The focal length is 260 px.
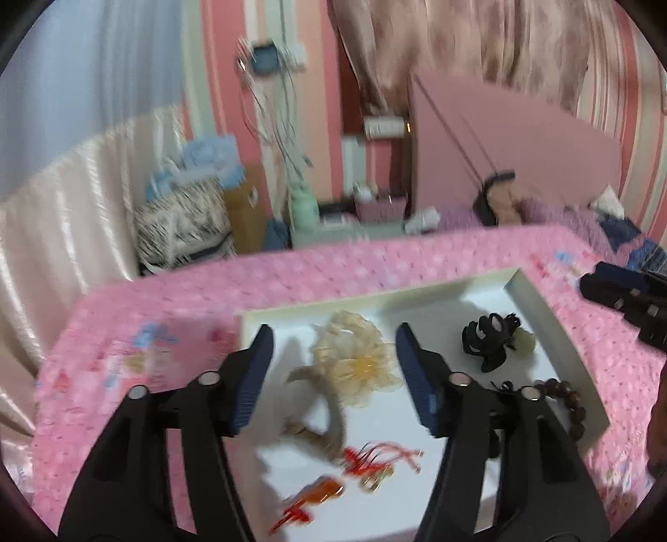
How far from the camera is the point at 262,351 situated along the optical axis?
98mm

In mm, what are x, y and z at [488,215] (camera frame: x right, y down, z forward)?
(589, -193, 841)

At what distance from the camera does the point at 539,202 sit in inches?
27.08

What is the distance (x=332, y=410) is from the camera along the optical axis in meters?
0.189

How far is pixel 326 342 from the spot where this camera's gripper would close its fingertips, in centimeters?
10.0

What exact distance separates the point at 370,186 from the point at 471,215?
41.0 centimetres

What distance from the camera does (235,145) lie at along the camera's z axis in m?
0.786

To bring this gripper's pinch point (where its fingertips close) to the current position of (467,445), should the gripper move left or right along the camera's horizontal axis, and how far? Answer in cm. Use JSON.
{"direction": "right", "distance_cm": 3.3}

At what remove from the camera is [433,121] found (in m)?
0.727

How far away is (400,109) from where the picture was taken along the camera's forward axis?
79.0cm

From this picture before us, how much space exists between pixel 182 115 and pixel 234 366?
3.147 ft

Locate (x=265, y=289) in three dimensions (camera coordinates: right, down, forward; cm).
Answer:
(-8.1, 2.9, 30.2)

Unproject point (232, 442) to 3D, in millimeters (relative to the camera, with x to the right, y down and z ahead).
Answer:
(-86, 150, 169)

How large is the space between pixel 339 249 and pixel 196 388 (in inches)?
11.52

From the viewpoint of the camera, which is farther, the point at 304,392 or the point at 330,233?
the point at 330,233

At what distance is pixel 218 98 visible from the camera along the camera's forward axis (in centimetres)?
67.5

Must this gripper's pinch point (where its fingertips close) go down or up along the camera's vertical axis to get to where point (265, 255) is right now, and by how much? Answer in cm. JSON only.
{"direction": "up", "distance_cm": 5.0}

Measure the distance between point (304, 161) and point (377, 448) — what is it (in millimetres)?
885

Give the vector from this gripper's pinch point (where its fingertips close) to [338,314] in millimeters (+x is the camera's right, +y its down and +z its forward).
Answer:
(5, 12, 116)

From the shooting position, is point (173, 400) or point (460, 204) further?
point (460, 204)

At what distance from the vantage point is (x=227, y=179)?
2.213 feet

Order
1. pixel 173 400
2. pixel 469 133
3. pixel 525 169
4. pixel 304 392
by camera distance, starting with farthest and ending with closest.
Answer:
1. pixel 525 169
2. pixel 469 133
3. pixel 304 392
4. pixel 173 400

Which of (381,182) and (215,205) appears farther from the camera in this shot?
(381,182)

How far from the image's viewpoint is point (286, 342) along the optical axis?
24.6 cm

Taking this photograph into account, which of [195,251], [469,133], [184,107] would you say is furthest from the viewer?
[469,133]

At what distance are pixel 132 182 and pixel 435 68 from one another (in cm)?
101.7

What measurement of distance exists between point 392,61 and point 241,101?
53.6 centimetres
